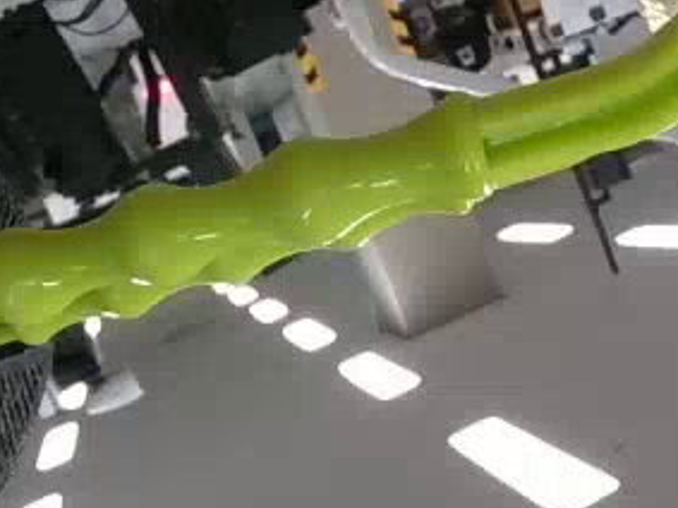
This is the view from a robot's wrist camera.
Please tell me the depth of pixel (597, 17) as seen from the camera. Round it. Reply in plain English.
That's 6.1 m.
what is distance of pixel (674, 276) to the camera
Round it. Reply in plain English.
Pixel (674, 276) sits about 4.5 m away.
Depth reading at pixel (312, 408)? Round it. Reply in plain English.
Maybe 4.7 m.
